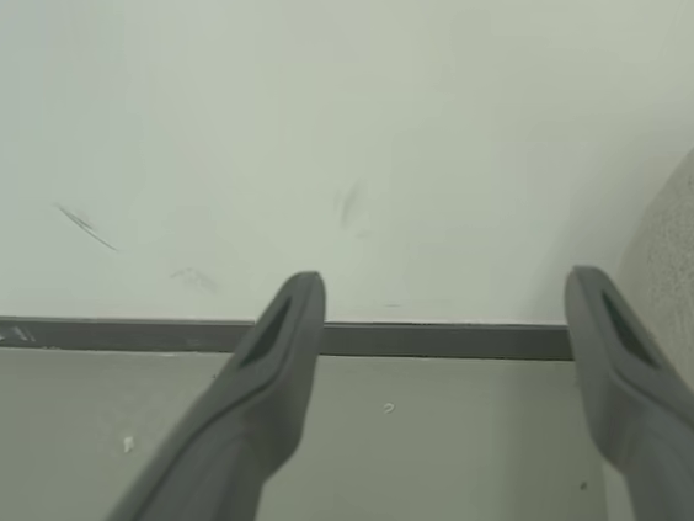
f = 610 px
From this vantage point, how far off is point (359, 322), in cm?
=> It's about 49.8cm away.
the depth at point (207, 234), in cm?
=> 47.5cm.
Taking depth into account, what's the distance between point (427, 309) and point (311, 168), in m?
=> The distance is about 0.144m.
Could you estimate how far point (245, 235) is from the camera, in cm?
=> Close to 47.0cm.
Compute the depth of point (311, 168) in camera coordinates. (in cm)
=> 43.5cm or so.
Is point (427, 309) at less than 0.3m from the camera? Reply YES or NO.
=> NO
